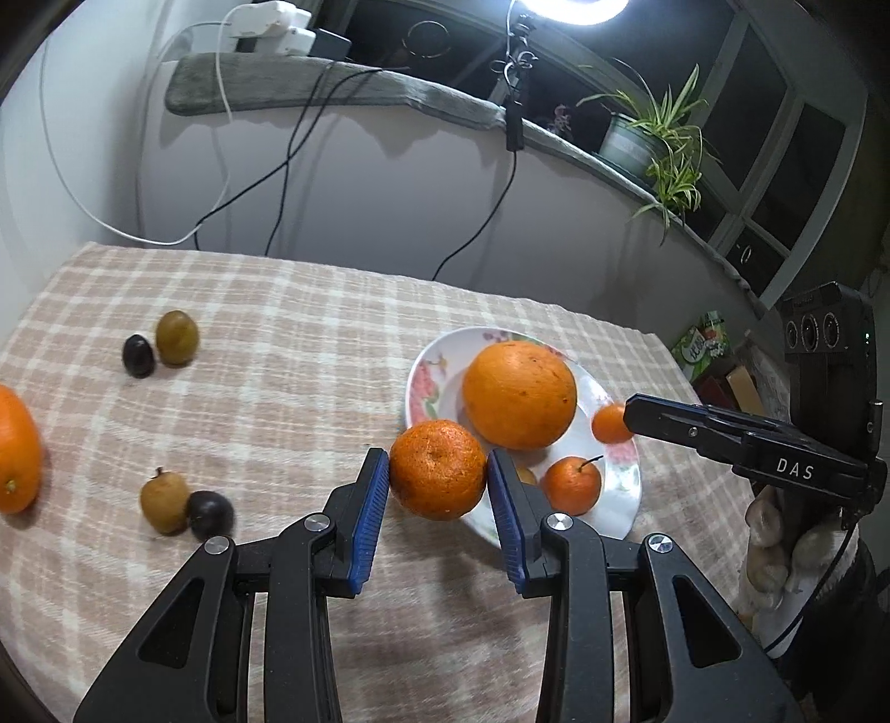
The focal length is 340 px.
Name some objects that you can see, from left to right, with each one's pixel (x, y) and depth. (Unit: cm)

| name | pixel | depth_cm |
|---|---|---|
| brown green fruit | [164, 498] | 11.0 |
| brown green fruit | [177, 340] | 17.0 |
| black olive | [209, 514] | 11.7 |
| white floral plate | [433, 387] | 21.3 |
| small orange fruit | [437, 469] | 12.0 |
| large orange | [518, 395] | 18.7 |
| small orange fruit | [572, 485] | 18.6 |
| green potted plant | [632, 144] | 44.0 |
| green snack bag | [690, 352] | 74.3 |
| green snack bag | [712, 327] | 68.8 |

